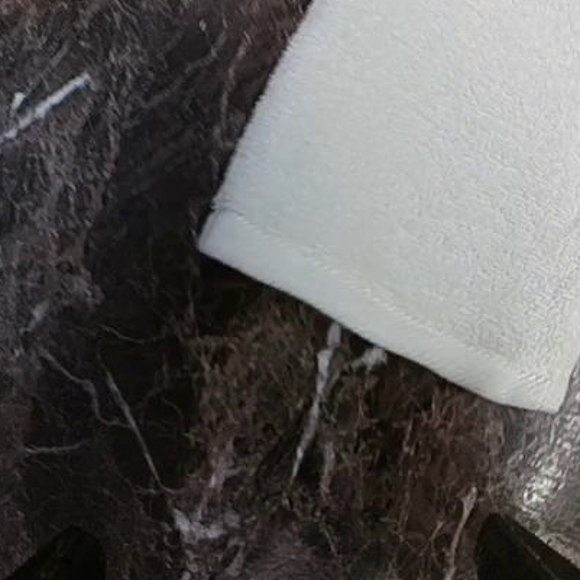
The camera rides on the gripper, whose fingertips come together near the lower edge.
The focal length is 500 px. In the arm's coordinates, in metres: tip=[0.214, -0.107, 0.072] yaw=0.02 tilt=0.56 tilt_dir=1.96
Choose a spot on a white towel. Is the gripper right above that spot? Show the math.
White towel: pixel (431, 178)
Going straight down, the gripper lands at: (332, 481)
Error right in the image: about 0.034 m
Error up in the image: about 0.090 m
Image right, in the arm's axes = (cos(yaw), sin(yaw)) = (cos(0.02), sin(0.02)) = (1.000, 0.020)
Image up, in the arm's axes = (-sin(yaw), cos(yaw)) = (-0.020, 1.000)
Move = error right * image right + error up * image up = 0.034 * (1.000, 0.020) + 0.090 * (-0.020, 1.000) = (0.032, 0.091) m
Target = tip + move = (0.214, -0.107) + (0.032, 0.091) = (0.246, -0.016) m
Distance to move = sqrt(0.032^2 + 0.091^2) = 0.096 m
Lined up (within 0.02 m)? 0.096 >= 0.02, so no
